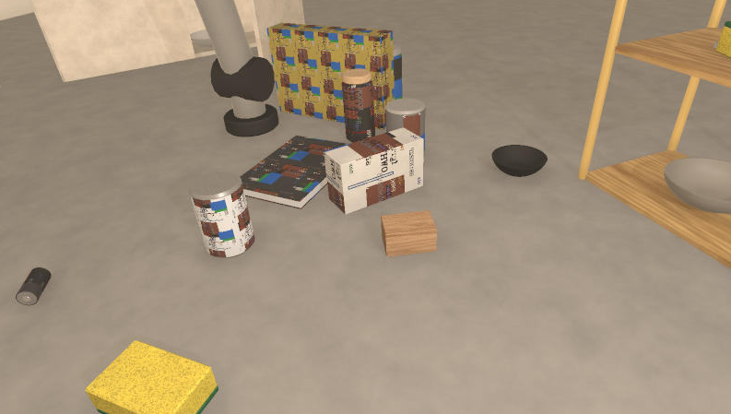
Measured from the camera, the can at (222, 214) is 65 centimetres away.
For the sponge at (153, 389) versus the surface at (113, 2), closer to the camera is the sponge at (153, 389).
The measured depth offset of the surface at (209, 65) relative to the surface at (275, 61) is 47 centimetres.
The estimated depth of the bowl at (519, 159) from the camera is 89 centimetres.
